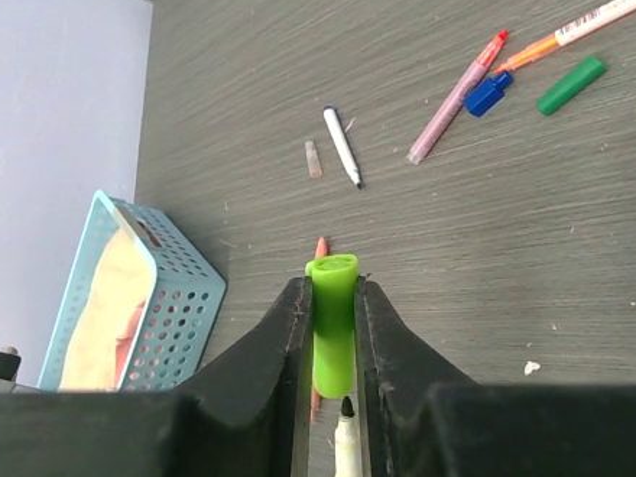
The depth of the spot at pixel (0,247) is 74 centimeters.
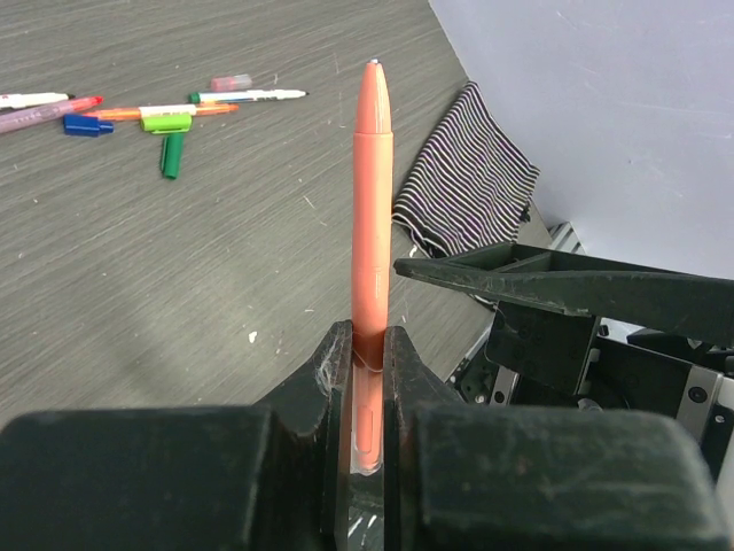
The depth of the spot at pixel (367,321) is 14 centimeters.
